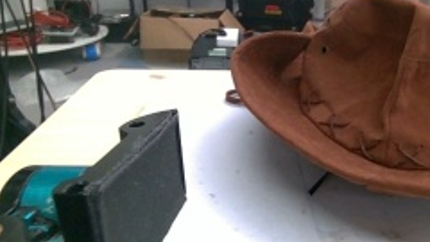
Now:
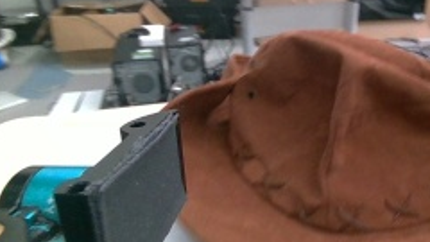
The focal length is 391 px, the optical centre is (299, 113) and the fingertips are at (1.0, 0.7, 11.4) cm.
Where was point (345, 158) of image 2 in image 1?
[409, 102]
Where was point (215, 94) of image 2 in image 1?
[291, 43]
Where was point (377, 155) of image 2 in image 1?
out of view
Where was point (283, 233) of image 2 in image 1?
[344, 158]
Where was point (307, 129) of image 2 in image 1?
[374, 81]
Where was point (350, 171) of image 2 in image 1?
[413, 114]
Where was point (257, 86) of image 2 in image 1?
[330, 42]
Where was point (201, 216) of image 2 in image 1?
[271, 130]
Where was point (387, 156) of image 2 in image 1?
out of view
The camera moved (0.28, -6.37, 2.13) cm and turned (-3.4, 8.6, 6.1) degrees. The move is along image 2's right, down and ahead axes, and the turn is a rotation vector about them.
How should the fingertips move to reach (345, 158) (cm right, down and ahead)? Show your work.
Match in image 1: (409, 102)
Lens distortion: small
With the camera's turn undone = (409, 102) rotated by (3.4, -8.6, -6.1) degrees = (345, 71)
Shift in y = 71 - 158 = -87 px
Pixels from centre = 71 - 113 = -42 px
Depth = (focal length * move down - pixels from centre * move ahead) / shift = (391 * (-6.37) - (-42) * 2.13) / (-87) = (-2490.67 - (-89.46)) / (-87) = -2401.21 / (-87) = 27.6 cm
Right of the camera = (x - centre x) * depth / focal length = (345 - 299) * 27.6 / 391 = 3.2 cm
Down from the camera = (y - centre y) * depth / focal length = (158 - 113) * 27.6 / 391 = 3.2 cm
Offset = (right, down, depth) - fingertips = (3.2, 3.2, 27.6) - (1.0, 0.7, 11.4) = (2.2, 2.5, 16.2) cm
Would the fingertips close on that exact spot? no
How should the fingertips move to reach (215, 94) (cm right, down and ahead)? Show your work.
Match in image 1: (291, 43)
Lens distortion: small
With the camera's turn undone = (291, 43) rotated by (3.4, -8.6, -6.1) degrees = (222, 22)
Shift in y = 22 - 94 = -72 px
Pixels from centre = 22 - 113 = -91 px
Depth = (focal length * move down - pixels from centre * move ahead) / shift = (391 * (-6.37) - (-91) * 2.13) / (-72) = (-2490.67 - (-193.83)) / (-72) = -2296.84 / (-72) = 31.9 cm
Right of the camera = (x - centre x) * depth / focal length = (215 - 299) * 31.9 / 391 = -6.9 cm
Down from the camera = (y - centre y) * depth / focal length = (94 - 113) * 31.9 / 391 = -1.6 cm
Offset = (right, down, depth) - fingertips = (-6.9, -1.6, 31.9) - (1.0, 0.7, 11.4) = (-7.9, -2.3, 20.5) cm
Would the fingertips close on that exact spot? no
